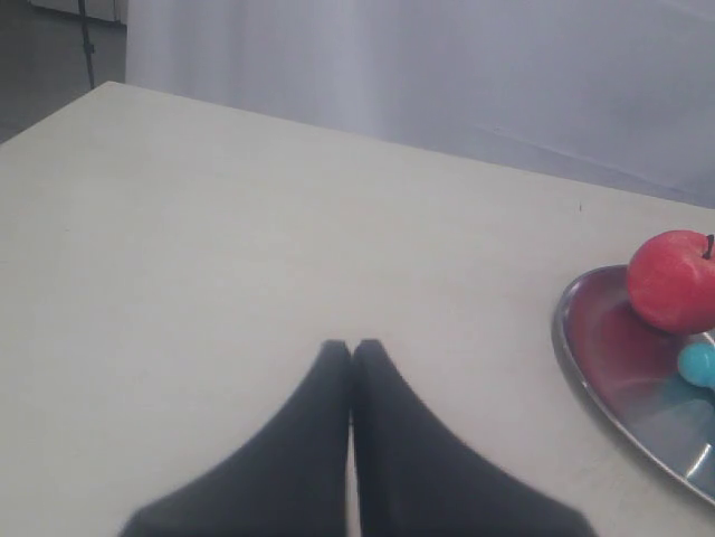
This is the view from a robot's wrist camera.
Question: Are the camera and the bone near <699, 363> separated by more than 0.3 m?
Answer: Yes.

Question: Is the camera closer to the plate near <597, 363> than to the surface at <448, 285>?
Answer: Yes.

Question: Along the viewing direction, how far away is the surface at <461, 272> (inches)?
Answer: 18.4 in.

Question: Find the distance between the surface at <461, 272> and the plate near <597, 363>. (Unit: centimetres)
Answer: 12.7 cm.

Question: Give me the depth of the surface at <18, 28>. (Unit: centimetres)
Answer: 317.5 cm.

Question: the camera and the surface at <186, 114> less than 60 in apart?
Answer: Yes.

